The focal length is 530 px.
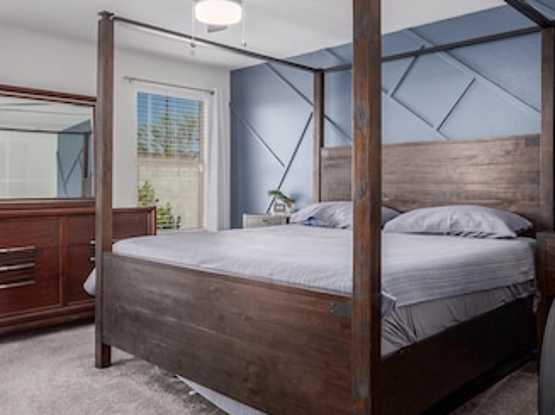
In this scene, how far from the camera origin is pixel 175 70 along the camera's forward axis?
17.6ft

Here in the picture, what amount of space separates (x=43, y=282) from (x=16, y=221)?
50 centimetres

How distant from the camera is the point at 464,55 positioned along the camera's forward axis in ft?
13.1

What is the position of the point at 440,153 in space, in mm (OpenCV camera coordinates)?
(1238, -418, 4079)

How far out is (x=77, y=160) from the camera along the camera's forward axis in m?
4.58

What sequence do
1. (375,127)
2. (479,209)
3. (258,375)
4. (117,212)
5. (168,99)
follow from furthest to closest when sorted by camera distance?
(168,99)
(117,212)
(479,209)
(258,375)
(375,127)

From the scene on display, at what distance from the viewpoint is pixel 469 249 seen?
281 cm

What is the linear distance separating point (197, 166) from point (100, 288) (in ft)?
8.60

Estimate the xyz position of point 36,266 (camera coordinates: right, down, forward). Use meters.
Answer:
(-1.76, 0.43, 3.86)

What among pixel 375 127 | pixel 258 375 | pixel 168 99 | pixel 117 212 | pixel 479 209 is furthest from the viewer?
pixel 168 99

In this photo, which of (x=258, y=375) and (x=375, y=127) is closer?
(x=375, y=127)

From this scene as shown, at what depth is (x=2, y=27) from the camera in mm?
4156

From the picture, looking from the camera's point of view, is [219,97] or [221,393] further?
[219,97]

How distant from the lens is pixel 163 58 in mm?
5255

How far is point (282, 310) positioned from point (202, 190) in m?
3.70

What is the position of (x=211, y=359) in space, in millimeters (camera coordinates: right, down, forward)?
(-303, 692, 2441)

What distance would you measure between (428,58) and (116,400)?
10.8 feet

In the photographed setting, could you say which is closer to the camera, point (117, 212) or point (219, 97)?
point (117, 212)

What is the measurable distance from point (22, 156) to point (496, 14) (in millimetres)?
3819

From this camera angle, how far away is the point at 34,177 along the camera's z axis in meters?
4.33

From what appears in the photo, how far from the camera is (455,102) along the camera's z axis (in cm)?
406

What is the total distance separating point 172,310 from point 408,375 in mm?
1188

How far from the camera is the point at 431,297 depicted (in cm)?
221
